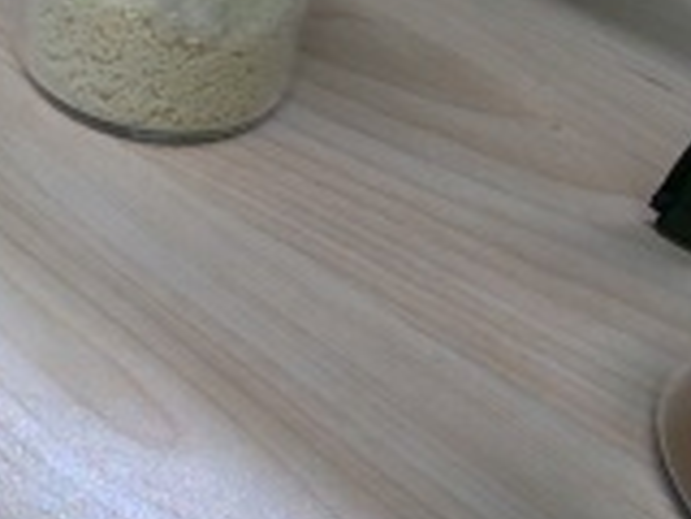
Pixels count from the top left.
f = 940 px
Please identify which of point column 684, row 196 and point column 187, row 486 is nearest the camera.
Point column 187, row 486
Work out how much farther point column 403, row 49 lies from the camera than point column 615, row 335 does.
58 millimeters
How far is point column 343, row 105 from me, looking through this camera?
210 millimeters
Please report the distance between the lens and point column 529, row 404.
158 millimeters
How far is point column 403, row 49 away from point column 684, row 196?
78 millimeters
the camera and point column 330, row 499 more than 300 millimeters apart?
No
